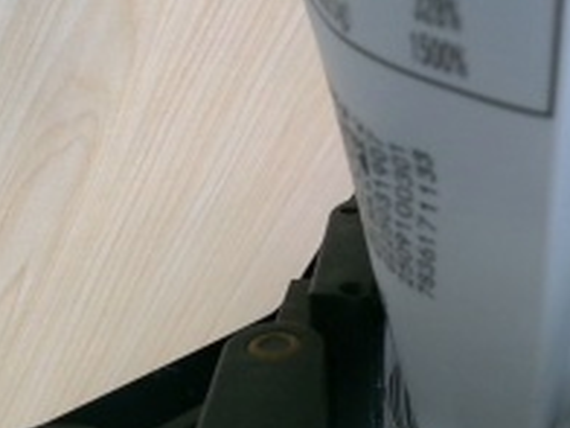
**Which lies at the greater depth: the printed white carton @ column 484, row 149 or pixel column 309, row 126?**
pixel column 309, row 126

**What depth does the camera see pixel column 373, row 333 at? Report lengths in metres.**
0.081 m

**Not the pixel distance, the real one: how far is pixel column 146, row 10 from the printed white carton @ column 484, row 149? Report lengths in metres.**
0.233 m

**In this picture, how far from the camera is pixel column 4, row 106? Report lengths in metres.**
0.240 m

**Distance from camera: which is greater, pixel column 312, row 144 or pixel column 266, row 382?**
pixel column 312, row 144

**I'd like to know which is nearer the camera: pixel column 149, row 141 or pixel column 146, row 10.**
pixel column 146, row 10

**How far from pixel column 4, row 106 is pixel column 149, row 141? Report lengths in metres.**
0.080 m

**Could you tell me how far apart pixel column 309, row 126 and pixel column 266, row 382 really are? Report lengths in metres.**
0.372 m

